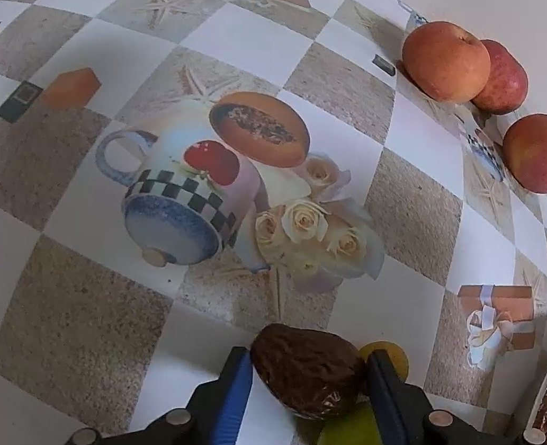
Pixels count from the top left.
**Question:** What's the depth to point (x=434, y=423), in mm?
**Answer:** 61 mm

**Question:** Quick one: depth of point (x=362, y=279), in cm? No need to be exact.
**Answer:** 15 cm

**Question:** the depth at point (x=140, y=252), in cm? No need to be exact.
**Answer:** 12 cm

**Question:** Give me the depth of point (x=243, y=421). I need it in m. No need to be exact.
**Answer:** 0.11 m

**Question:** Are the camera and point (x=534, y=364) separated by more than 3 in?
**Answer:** yes

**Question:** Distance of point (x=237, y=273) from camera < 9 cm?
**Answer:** no

